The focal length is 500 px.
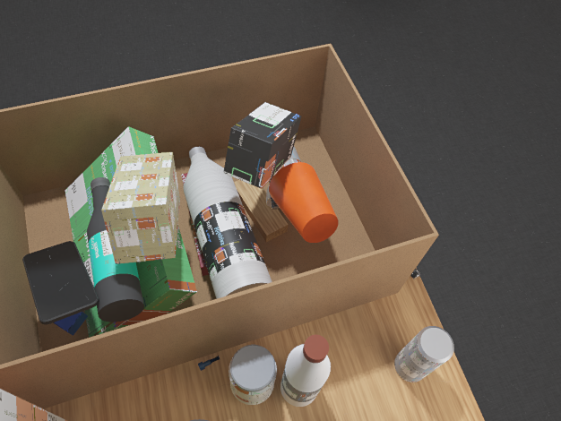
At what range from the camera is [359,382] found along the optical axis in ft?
2.621

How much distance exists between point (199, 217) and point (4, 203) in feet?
1.054

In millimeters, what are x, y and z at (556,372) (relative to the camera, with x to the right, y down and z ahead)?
(831, 487, 1496)

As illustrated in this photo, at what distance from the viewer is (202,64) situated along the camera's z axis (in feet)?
6.787

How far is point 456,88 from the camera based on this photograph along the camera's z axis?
6.829 feet

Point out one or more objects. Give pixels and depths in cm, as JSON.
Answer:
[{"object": "can", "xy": [424, 354], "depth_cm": 69.5}, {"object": "jar", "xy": [252, 374], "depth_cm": 69.3}, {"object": "box", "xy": [261, 144], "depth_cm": 71.4}, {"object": "block", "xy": [261, 212], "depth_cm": 91.6}]

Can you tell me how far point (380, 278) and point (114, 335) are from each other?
1.302ft

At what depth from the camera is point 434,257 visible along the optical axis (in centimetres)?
167.0

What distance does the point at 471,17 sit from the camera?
2.323 meters

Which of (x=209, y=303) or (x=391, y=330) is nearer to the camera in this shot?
(x=209, y=303)

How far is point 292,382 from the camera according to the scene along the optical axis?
0.663 meters

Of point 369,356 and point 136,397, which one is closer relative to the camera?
point 136,397

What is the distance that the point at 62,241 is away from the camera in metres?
0.893

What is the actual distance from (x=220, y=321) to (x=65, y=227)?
1.304ft

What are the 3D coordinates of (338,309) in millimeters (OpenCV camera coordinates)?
(98, 167, 841)

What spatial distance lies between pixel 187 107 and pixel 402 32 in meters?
1.651

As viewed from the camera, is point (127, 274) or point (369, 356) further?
point (369, 356)

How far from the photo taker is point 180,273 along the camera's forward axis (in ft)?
2.352
